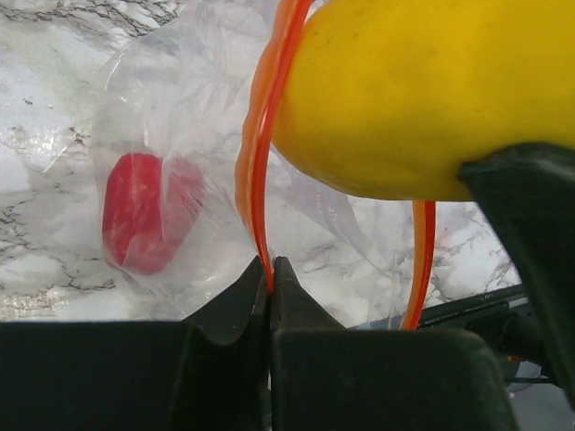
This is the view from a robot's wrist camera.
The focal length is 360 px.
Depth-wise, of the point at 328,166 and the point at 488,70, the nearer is the point at 488,70.
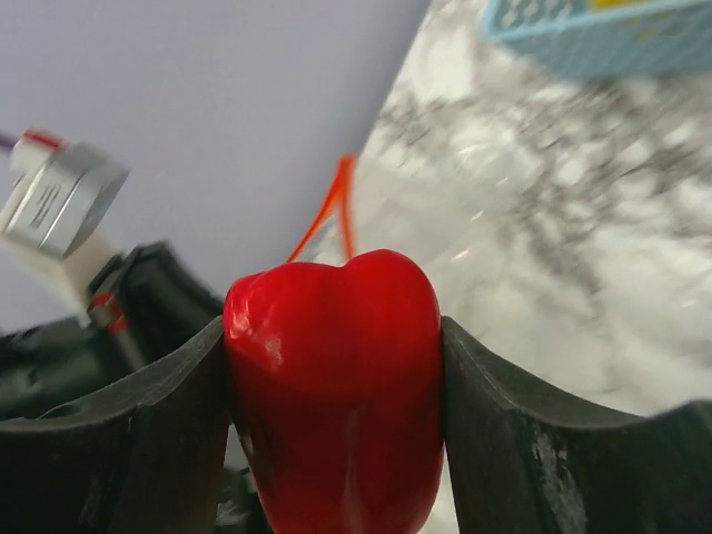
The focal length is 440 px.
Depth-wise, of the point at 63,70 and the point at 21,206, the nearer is the point at 21,206.
